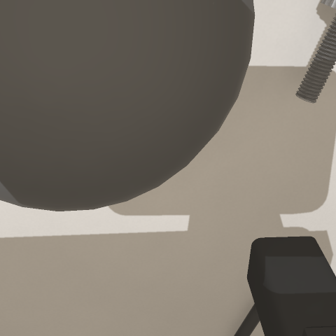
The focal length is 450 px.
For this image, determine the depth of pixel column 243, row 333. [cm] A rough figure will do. Pixel column 243, row 333 sits about 17 cm away.
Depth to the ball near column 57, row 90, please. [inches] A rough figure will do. That's 2 in.
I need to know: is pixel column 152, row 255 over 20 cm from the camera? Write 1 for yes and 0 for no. 0
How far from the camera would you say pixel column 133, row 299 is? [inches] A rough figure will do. Close to 6 in.
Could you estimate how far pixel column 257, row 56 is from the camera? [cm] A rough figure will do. Roughly 12 cm from the viewpoint.
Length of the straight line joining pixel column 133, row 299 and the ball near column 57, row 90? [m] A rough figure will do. About 0.13 m apart.
